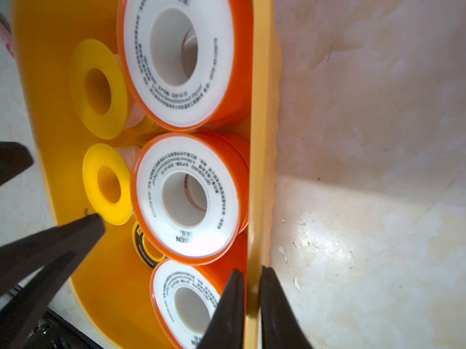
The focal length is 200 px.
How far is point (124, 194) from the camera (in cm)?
14.7
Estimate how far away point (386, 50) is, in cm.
10.4
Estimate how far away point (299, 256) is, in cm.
14.9
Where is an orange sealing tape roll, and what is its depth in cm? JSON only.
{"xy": [191, 171], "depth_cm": 10.9}
